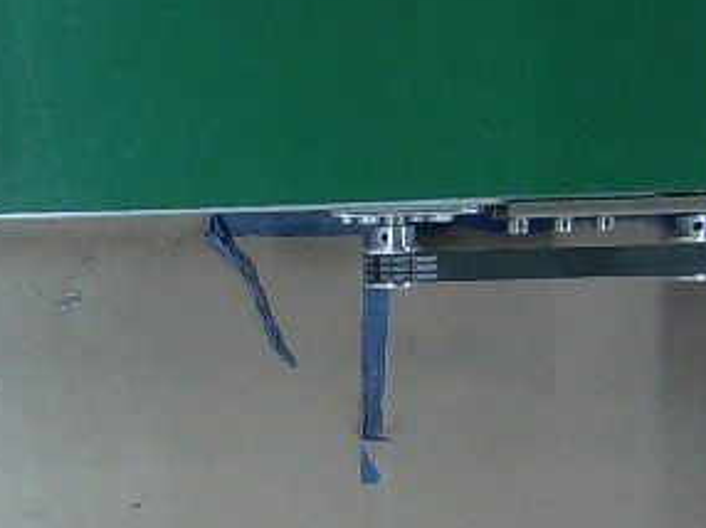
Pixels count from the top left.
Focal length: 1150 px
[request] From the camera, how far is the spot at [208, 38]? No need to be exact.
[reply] It's roughly 15 inches from the lens.
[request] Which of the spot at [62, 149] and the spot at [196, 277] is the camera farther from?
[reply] The spot at [196, 277] is further away.
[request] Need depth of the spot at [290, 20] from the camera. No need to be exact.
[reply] It's 15 inches away.
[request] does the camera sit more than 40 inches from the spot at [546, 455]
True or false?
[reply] False.
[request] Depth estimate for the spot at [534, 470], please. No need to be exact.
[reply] Estimated at 18 inches.
